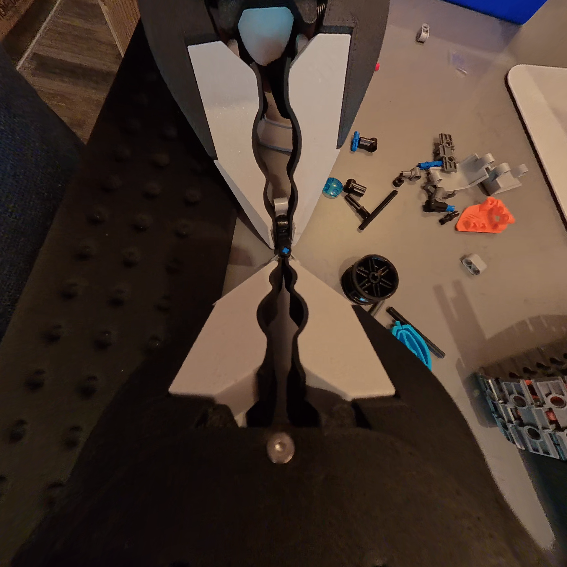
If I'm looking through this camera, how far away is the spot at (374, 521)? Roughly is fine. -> The camera is 4 cm from the spot at (374, 521).
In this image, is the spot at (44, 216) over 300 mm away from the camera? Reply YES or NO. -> NO
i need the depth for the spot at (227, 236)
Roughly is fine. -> 15 cm from the camera.
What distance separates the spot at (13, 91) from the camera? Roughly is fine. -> Close to 13 cm.
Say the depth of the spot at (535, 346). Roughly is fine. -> It's 17 cm away.
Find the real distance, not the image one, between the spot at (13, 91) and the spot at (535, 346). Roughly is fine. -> I get 37 cm.
